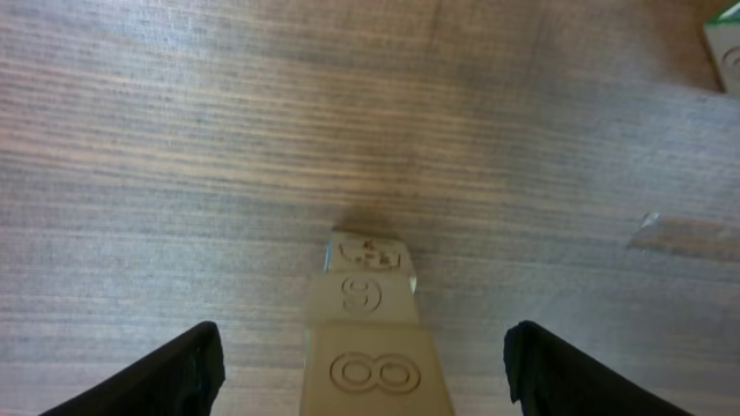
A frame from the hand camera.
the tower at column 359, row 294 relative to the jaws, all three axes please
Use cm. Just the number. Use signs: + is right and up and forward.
[-0.3, 0.3, 1.6]
